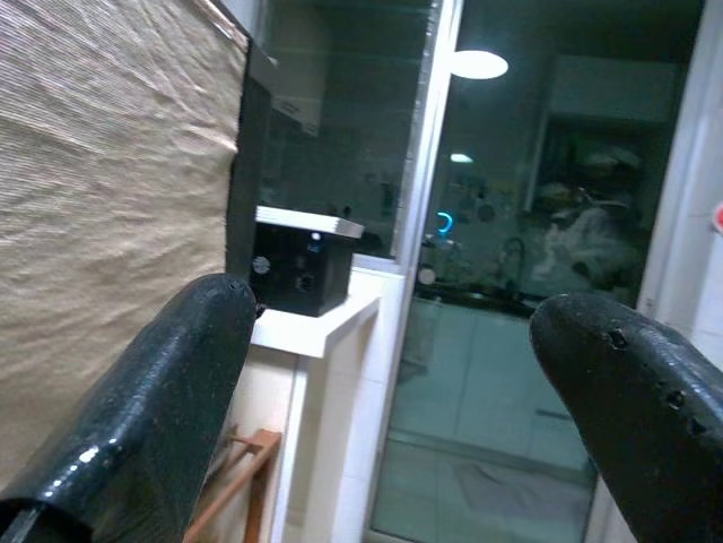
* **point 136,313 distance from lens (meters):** 0.332
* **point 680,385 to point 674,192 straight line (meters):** 1.082
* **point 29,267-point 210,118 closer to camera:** point 29,267
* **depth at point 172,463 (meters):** 0.065
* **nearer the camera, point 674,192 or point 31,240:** point 31,240
